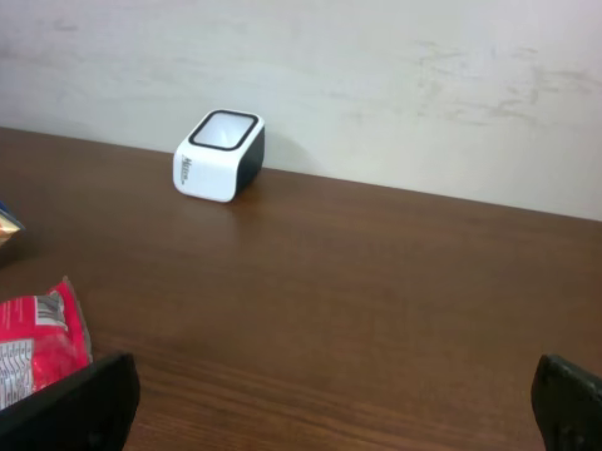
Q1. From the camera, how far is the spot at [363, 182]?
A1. 62.7 cm

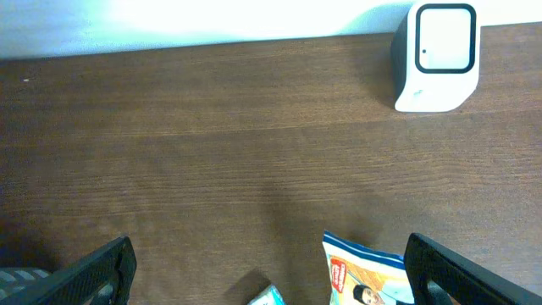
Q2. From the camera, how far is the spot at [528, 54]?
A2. 42.0 cm

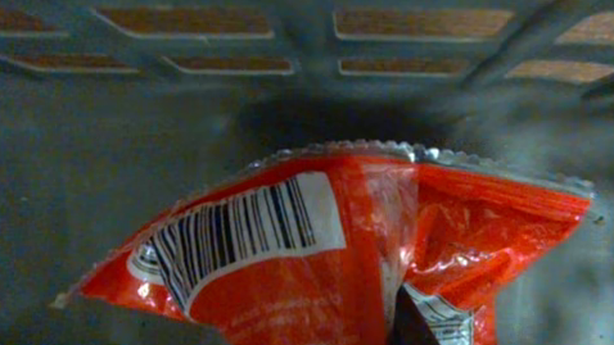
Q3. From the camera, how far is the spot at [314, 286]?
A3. 7.6 cm

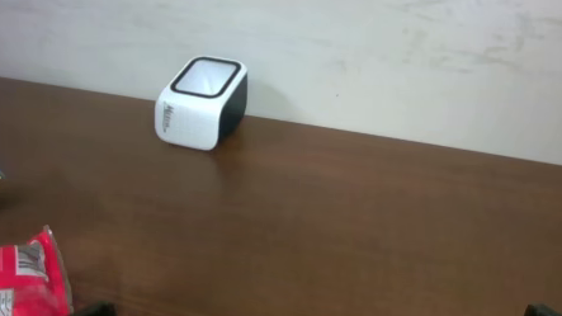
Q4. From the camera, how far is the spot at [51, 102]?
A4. 66.7 cm

